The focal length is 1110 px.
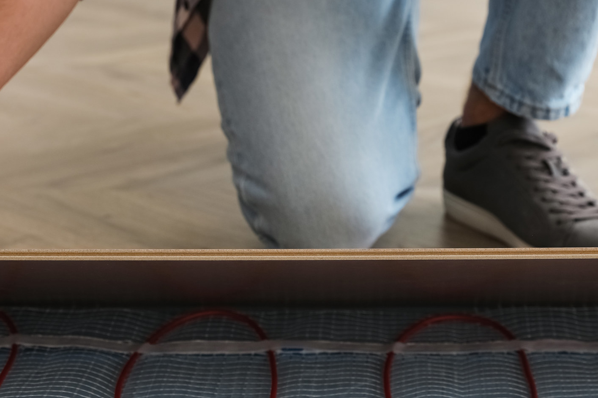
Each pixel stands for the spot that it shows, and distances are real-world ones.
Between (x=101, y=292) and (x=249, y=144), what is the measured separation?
0.87ft

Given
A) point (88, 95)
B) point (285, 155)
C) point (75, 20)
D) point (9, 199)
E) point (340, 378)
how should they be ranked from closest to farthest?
point (340, 378)
point (285, 155)
point (9, 199)
point (88, 95)
point (75, 20)

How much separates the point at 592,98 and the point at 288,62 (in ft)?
2.51

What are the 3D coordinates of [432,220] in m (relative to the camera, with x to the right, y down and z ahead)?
(0.14, 0.02, 1.16)

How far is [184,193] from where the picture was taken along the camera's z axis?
1.25 m

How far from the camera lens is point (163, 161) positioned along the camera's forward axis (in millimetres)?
1364

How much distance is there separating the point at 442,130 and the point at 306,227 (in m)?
0.55

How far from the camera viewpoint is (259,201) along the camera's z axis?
1007 millimetres

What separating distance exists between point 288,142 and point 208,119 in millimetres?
582

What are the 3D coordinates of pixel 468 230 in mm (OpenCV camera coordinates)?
(174, 32, 1129)

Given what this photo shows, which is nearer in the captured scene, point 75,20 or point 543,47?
point 543,47

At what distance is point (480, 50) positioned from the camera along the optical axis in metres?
1.10

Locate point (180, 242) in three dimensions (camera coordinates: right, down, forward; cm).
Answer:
(-12, 4, 111)

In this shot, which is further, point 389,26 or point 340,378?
point 389,26

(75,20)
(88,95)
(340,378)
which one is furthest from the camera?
(75,20)

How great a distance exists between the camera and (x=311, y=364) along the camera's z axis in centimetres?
77

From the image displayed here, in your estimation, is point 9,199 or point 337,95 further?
point 9,199

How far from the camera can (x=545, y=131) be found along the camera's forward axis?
1216 millimetres

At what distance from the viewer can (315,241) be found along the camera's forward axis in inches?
39.0

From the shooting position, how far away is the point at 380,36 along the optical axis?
1.05m

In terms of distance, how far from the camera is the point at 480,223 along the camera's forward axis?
110 cm

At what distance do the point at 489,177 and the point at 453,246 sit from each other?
0.08 metres

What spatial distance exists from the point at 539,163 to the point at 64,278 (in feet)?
1.67
